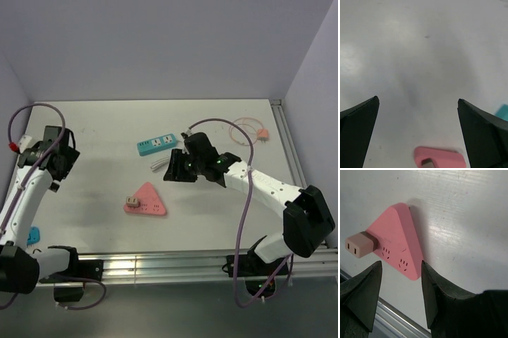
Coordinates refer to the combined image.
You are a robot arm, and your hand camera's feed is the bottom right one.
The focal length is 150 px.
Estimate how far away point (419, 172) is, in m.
0.24
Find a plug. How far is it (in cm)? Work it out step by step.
Position in the image: (359, 245)
Edge pixels: (348, 250), (374, 237)
Apparent size = sqrt((374 - 348)^2 + (250 - 237)^2) = 29 px
Physical size ≈ 5.3 cm
Distance = focal length * physical size / apparent size = 150 * 5.3 / 29 = 27.4 cm
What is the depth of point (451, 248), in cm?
24.6
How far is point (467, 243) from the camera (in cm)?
22.9
